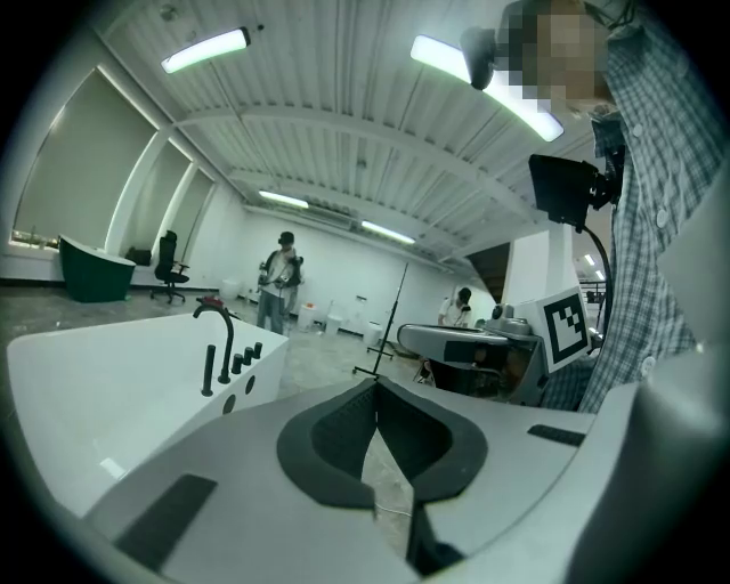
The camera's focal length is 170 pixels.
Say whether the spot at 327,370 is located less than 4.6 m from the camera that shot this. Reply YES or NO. YES
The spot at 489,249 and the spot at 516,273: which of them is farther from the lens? The spot at 489,249
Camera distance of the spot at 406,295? Approx. 4.94 m
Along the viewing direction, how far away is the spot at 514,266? Approx. 2.23 m
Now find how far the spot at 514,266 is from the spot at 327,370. Approx. 3.24 m
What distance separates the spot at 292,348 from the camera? Approx. 2.55 m
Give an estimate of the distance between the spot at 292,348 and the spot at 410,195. Approx. 3.23 m
